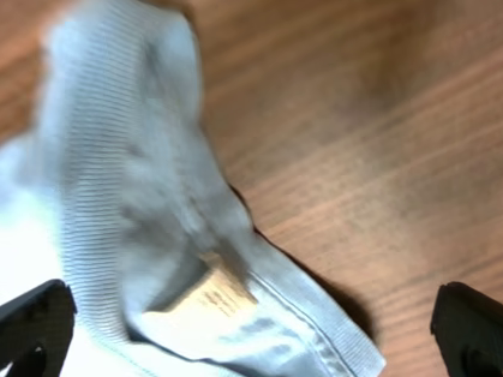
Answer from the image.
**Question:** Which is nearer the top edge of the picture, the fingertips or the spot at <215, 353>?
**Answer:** the fingertips

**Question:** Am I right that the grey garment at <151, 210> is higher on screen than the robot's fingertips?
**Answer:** yes

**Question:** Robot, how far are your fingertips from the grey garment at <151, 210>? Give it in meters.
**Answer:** 0.065 metres

